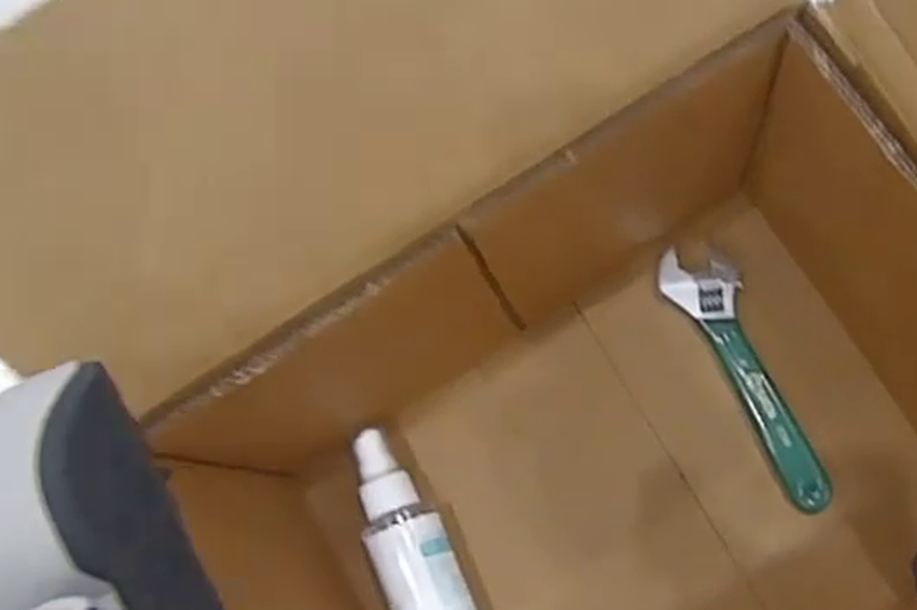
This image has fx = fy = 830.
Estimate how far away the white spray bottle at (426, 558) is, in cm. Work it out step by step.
Physical size ≈ 4.0 cm
Opposite edges: (377, 577), (455, 548)
Size in the image = √((455 − 377)² + (577 − 548)²) = 83 px
Distance from the camera = focal length × physical size ÷ size in the image = 830 × 4.0 ÷ 83 = 40.0 cm
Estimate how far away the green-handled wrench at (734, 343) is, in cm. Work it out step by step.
Physical size ≈ 14.5 cm
Opposite edges: (682, 258), (831, 499)
Size in the image = √((831 − 682)² + (499 − 258)²) = 283 px
Distance from the camera = focal length × physical size ÷ size in the image = 830 × 14.5 ÷ 283 = 42.5 cm
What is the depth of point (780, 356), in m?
0.431
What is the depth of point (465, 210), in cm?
31.2
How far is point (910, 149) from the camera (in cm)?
29.0
